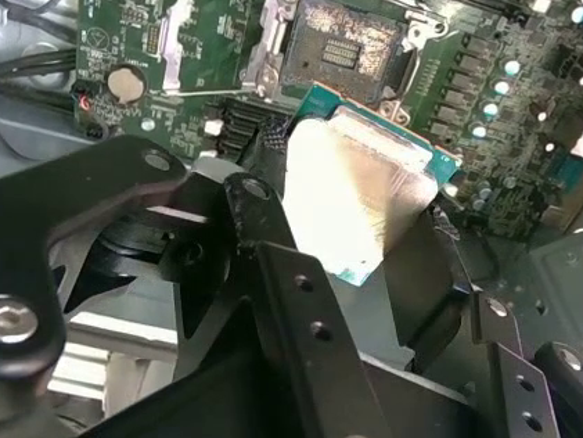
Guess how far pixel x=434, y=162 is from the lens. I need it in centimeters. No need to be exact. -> 14 cm
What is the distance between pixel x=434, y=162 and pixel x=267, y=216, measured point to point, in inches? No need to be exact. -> 2 in
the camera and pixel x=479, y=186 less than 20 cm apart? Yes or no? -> no
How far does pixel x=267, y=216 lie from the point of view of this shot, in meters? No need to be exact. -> 0.11 m
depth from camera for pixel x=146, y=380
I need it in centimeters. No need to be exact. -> 42 cm
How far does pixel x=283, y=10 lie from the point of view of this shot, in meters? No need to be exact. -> 0.29 m
